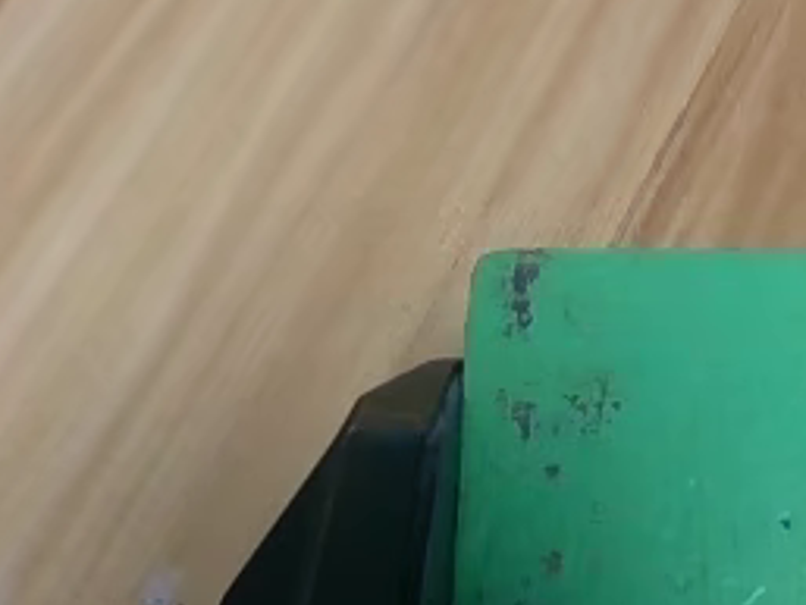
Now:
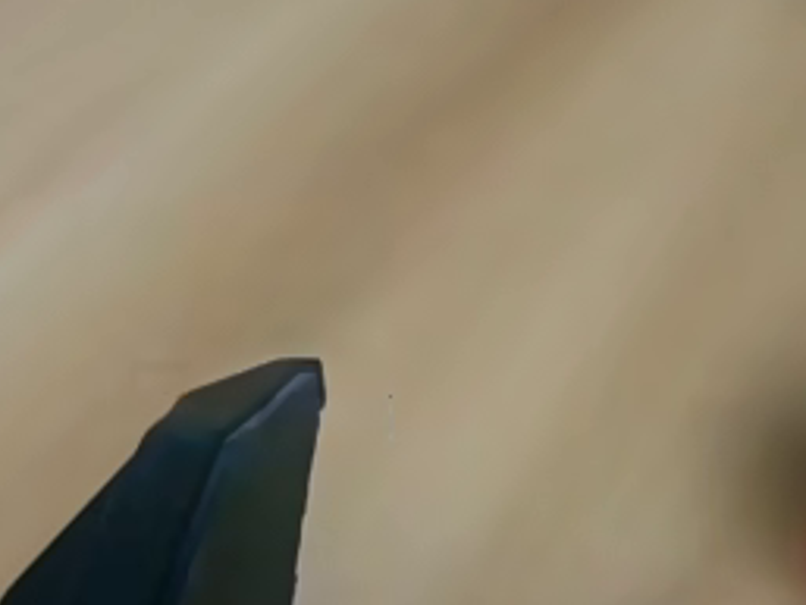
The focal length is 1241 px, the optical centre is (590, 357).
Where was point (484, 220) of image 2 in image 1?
out of view
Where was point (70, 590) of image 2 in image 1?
on the gripper
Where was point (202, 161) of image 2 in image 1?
out of view
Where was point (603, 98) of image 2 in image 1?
out of view
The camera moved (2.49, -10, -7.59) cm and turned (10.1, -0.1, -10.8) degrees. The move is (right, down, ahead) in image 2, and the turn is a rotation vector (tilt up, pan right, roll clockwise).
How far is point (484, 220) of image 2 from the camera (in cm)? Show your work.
Match in image 1: out of view, so can't triangulate
Estimated depth ≈ 34.1 cm
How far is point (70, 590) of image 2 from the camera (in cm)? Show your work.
Match in image 1: it moves with the camera, so can't triangulate
Estimated depth ≈ 8.3 cm
